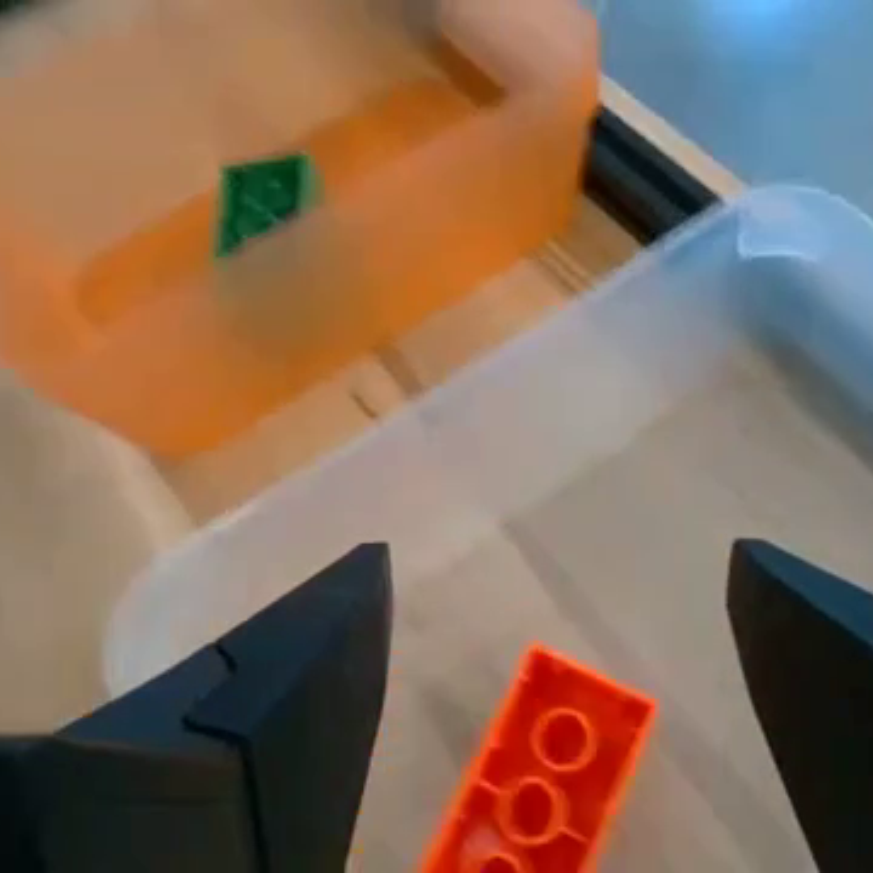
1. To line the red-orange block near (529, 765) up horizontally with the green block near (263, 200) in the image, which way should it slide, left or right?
left
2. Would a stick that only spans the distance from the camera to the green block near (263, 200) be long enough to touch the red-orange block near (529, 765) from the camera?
yes
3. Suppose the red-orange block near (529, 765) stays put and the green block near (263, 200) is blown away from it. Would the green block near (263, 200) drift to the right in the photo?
no
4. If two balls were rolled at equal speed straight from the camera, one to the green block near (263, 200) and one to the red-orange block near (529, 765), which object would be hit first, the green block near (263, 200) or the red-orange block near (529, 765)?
the red-orange block
